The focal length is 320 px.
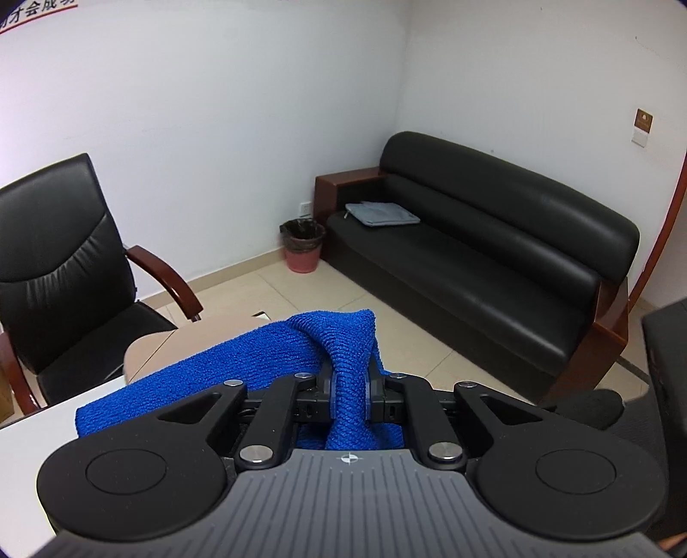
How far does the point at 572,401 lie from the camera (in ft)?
0.504

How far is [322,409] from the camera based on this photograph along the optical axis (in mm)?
99

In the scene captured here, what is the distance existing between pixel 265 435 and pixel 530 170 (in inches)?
75.33

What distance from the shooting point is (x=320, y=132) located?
1779 mm

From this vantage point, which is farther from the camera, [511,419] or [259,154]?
[259,154]

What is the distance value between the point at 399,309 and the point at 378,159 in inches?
45.17

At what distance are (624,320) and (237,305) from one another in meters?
1.897

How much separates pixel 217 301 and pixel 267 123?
3.271 feet

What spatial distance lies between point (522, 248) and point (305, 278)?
4.120ft

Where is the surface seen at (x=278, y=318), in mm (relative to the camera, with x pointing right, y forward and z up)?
(-377, 1622, -175)

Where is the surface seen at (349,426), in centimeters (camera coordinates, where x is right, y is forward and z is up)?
(-0.1, 10.0, -4.7)

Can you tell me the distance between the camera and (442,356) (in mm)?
1518

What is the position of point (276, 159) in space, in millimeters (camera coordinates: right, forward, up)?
(-424, 1677, 699)

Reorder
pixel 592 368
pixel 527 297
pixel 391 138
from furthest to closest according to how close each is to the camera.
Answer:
1. pixel 391 138
2. pixel 527 297
3. pixel 592 368

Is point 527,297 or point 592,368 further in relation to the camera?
point 527,297

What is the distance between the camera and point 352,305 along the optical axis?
178.0 cm

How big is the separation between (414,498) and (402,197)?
6.601 ft

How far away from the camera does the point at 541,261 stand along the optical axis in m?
1.449

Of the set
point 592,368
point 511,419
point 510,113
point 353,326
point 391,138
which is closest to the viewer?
point 511,419

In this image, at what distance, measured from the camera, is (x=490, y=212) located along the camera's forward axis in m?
1.631

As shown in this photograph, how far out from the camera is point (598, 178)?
1332 millimetres

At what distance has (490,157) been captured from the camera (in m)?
1.659

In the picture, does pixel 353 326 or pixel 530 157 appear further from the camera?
pixel 530 157
